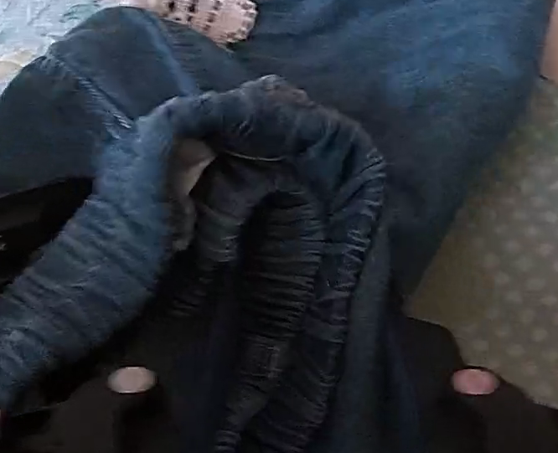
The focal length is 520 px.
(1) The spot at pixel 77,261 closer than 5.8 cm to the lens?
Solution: No
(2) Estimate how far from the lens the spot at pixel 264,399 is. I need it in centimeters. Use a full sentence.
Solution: The spot at pixel 264,399 sits 10.9 cm from the camera.
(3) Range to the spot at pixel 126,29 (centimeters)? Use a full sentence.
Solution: The picture puts the spot at pixel 126,29 at a depth of 16.6 cm.
